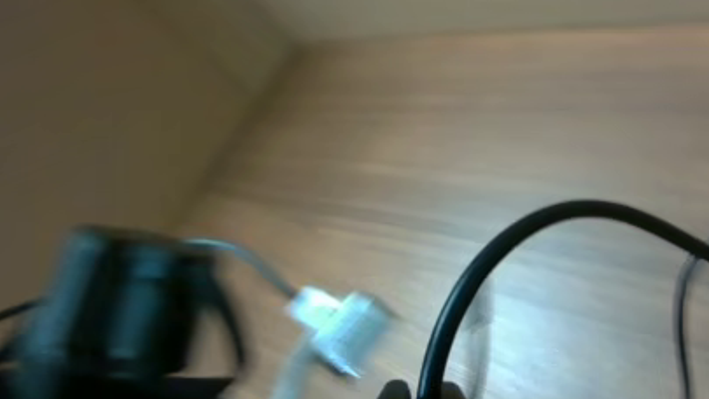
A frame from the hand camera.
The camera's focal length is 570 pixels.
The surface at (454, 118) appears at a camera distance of 0.59 meters.
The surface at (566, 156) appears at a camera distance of 0.47 meters.
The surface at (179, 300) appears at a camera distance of 0.27 meters.
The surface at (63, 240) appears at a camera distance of 0.78 meters.
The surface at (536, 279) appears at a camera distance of 0.43 meters.
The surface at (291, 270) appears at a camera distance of 0.63 meters.
